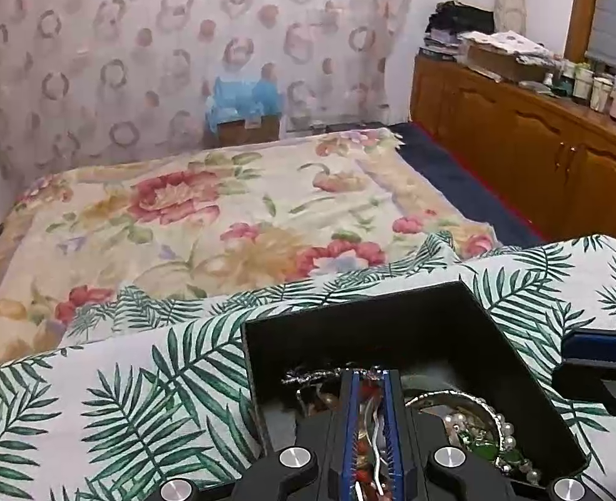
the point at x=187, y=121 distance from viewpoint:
1849mm
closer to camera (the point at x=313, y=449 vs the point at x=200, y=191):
The point at x=313, y=449
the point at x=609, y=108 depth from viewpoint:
1178mm
